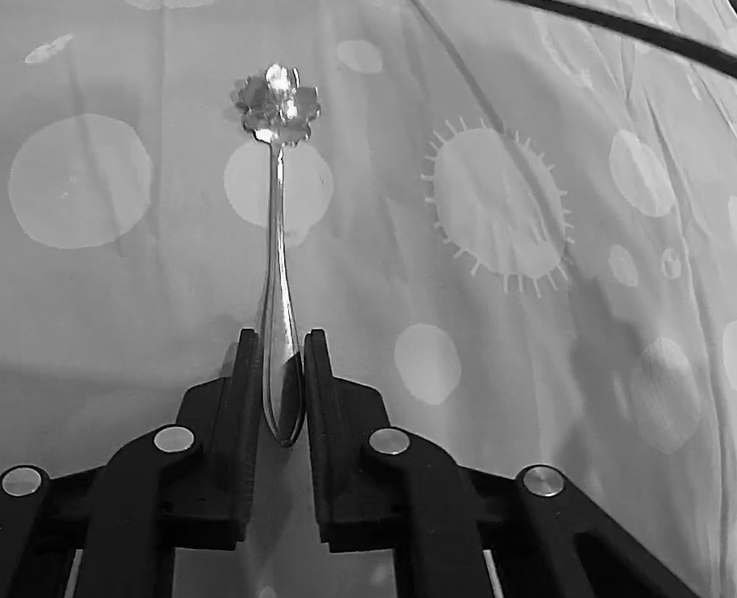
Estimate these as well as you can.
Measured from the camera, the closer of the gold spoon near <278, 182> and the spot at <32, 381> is the spot at <32, 381>.
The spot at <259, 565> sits 11.6 centimeters from the camera.
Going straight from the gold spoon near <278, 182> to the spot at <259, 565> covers 11.3 centimeters.
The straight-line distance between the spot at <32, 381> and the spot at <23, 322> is 1.7 centimeters.
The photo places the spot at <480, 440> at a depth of 14.8 centimeters.
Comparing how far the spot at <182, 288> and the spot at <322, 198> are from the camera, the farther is the spot at <322, 198>.
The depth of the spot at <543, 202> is 18.7 centimeters.
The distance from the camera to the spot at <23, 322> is 11.1 centimeters.
